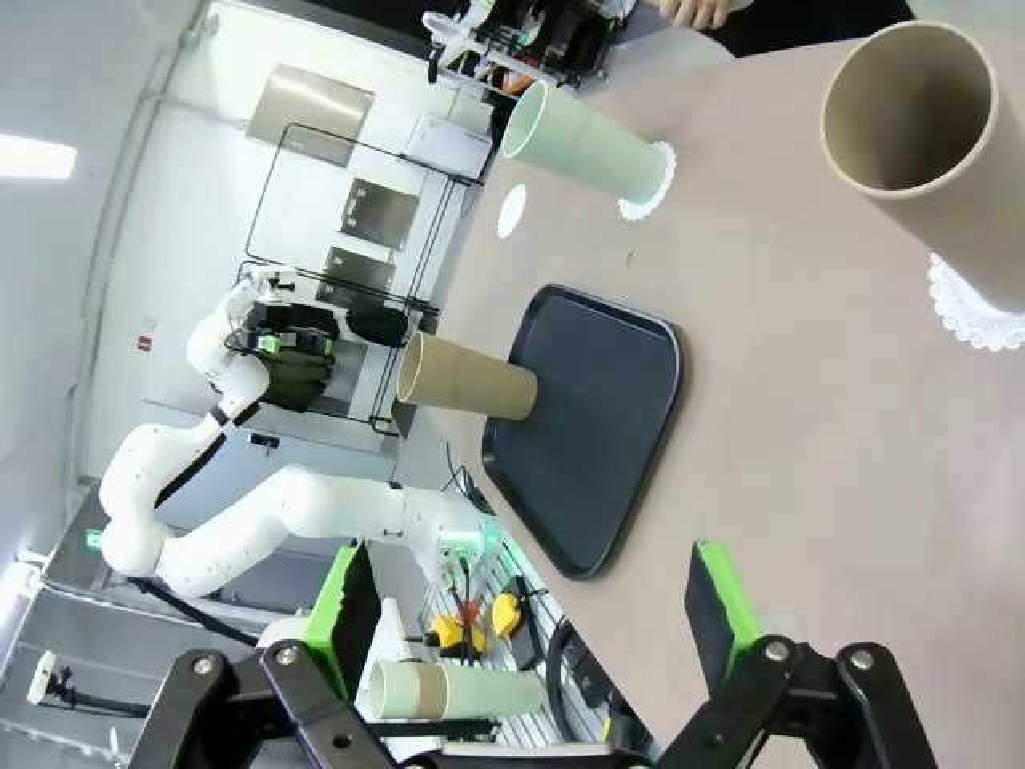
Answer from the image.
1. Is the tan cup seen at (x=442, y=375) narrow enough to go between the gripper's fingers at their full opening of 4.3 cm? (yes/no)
no
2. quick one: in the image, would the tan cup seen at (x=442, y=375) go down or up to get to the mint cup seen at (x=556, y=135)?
up
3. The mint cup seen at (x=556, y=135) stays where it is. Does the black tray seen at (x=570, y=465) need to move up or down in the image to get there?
up
